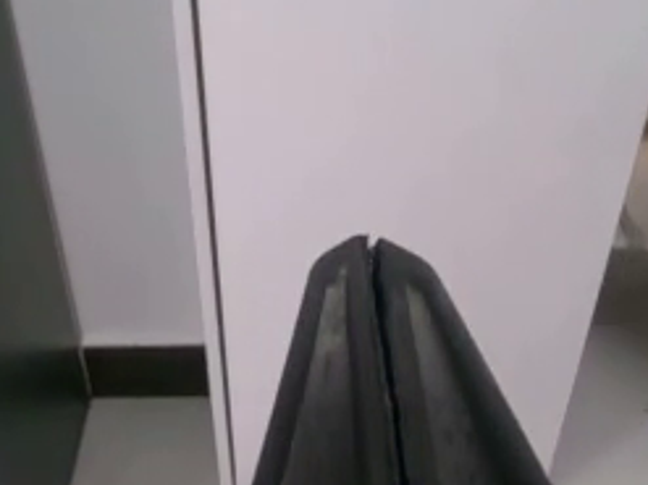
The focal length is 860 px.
Range to point (339, 58)? (in millimeters)
Answer:
462 millimetres
Would you say point (457, 208) lies more than 900 millimetres from where the camera is? (Y/N)
Answer:
N
Distance from camera to point (368, 211): does it exceed 1000 millimetres? (Y/N)
Answer:
N
Work out how far point (363, 24) is from the camera's viewpoint. (in millimeters)
Answer:
452 millimetres
Find the distance between point (132, 9) and the camera. (in millimeters)
Answer:
731 millimetres
